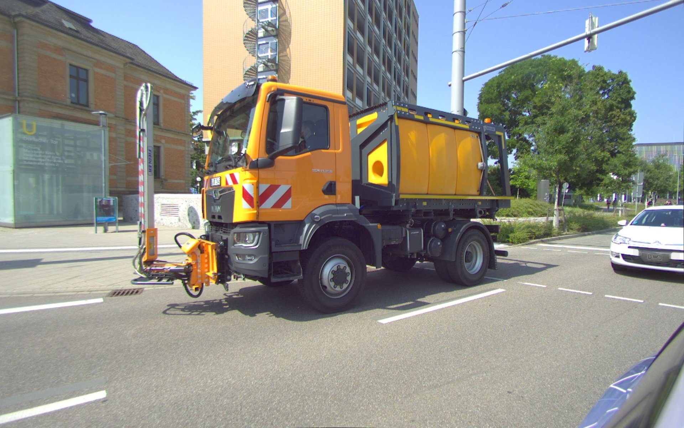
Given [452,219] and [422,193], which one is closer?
[422,193]

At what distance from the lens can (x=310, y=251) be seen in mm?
4881

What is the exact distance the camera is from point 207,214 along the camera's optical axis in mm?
5872

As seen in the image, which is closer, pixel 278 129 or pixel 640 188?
pixel 278 129

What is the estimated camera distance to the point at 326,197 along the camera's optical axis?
4.80 m

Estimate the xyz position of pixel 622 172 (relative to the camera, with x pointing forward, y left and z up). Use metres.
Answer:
(23.66, -19.09, 2.40)

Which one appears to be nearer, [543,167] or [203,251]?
[203,251]

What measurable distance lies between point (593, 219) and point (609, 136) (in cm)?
2944

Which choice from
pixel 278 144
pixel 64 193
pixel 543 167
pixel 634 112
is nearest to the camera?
pixel 278 144

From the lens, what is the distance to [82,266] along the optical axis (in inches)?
299

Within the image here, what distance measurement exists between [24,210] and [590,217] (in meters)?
26.2

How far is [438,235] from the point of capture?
627cm

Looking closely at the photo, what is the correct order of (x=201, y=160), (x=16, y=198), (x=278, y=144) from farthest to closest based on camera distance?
(x=16, y=198) > (x=278, y=144) > (x=201, y=160)

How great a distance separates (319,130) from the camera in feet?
16.7

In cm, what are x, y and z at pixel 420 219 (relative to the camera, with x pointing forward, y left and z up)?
(631, -148, -16)

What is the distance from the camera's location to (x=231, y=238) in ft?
14.9

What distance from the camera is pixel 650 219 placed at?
898 cm

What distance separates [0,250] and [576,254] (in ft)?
50.5

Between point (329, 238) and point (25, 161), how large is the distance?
14988 millimetres

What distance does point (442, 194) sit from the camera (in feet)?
19.9

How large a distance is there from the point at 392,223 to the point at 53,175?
15323 mm

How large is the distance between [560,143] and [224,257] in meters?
16.5

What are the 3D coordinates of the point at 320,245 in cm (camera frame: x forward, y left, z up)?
(482, 24, -47)
